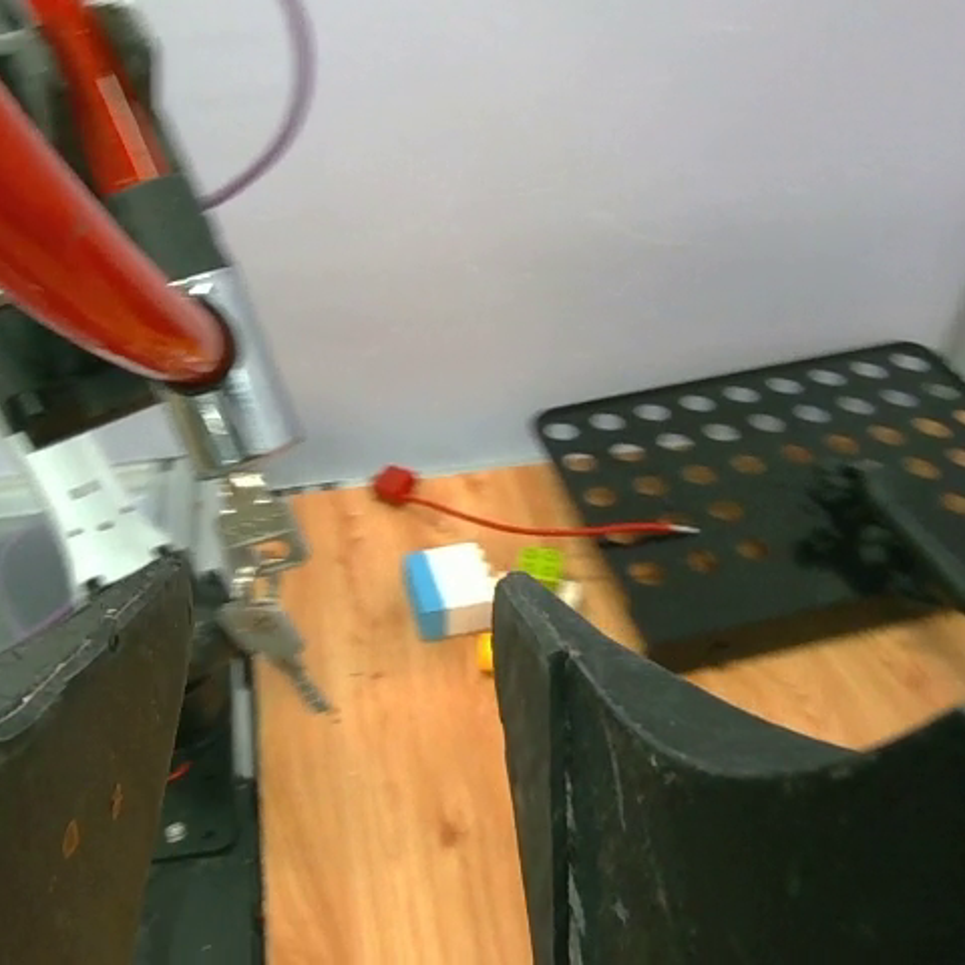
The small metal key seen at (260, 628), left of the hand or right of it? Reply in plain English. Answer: Pretty sure it's left.
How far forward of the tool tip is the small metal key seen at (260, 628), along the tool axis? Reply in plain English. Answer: 1.6 centimeters or so.
